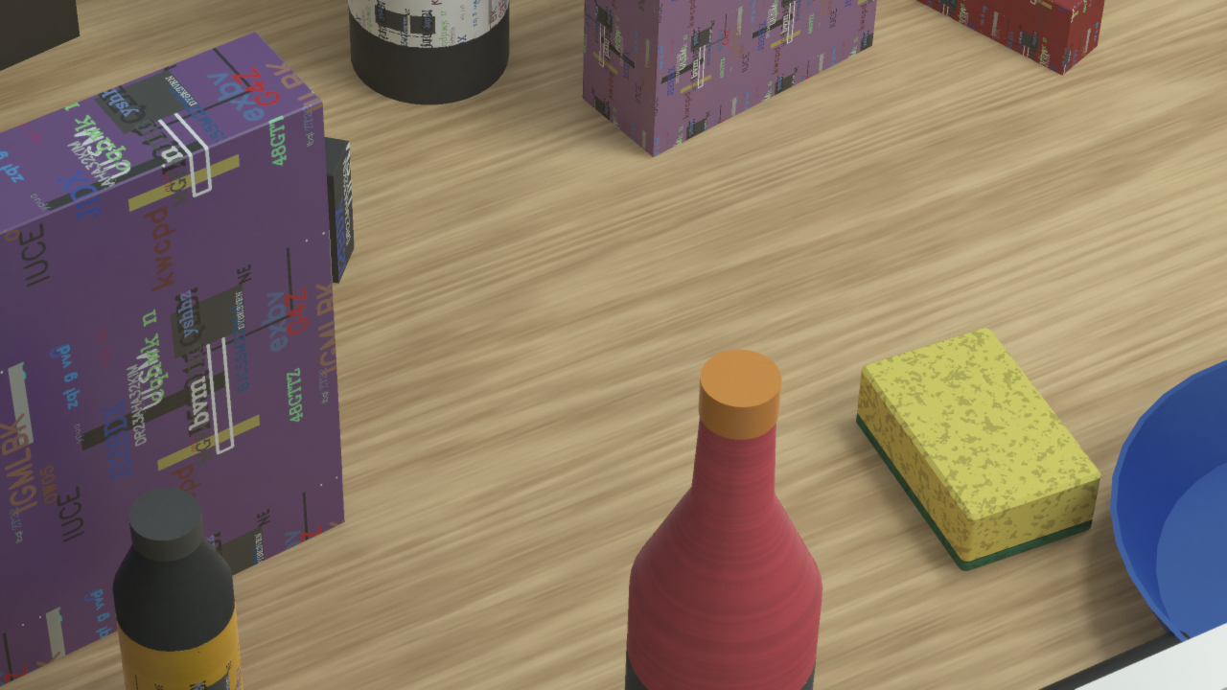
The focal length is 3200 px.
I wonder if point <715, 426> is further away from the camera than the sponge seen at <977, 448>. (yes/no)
No
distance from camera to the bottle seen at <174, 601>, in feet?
4.4 feet
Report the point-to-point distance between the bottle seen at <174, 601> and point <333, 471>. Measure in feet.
0.6 feet
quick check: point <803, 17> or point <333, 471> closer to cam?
Point <333, 471>
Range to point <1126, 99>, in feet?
5.8 feet
